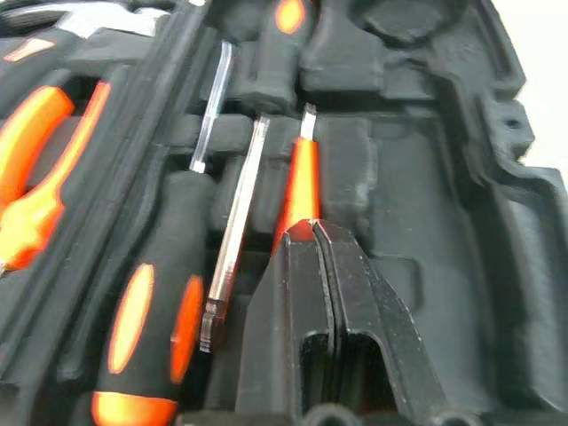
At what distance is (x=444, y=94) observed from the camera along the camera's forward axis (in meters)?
0.140

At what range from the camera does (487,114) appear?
12.3cm

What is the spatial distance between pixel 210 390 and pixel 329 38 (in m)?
0.147

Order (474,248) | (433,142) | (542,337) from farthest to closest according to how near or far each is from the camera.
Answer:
(433,142), (474,248), (542,337)

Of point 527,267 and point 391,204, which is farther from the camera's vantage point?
point 391,204

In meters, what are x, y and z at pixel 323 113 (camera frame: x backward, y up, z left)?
(-0.150, 0.043, -0.017)

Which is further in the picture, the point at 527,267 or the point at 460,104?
the point at 460,104

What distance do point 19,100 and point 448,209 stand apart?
0.592ft

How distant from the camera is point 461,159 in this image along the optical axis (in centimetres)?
12.6

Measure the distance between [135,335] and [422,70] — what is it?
0.490 ft

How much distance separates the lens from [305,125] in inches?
5.35

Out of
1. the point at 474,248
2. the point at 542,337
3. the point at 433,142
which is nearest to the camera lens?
the point at 542,337

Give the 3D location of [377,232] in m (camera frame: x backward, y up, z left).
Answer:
(-0.121, -0.007, -0.033)

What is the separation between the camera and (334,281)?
0.070 metres

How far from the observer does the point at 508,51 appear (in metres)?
0.136

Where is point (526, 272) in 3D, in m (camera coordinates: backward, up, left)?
(-0.098, -0.017, -0.069)

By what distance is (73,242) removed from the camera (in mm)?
105

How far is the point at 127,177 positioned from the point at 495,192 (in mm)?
121

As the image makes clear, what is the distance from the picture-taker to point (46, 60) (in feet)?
0.541

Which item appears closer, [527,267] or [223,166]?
[527,267]

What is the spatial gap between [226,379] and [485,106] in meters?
0.127

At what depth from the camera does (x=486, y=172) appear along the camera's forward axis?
0.117 metres
